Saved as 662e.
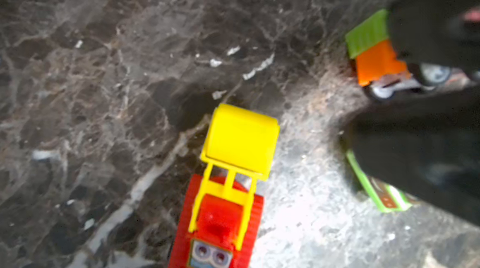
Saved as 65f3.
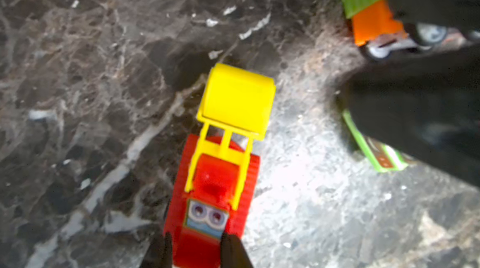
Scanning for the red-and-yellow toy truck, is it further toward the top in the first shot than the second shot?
No
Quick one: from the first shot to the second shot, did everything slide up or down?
Up
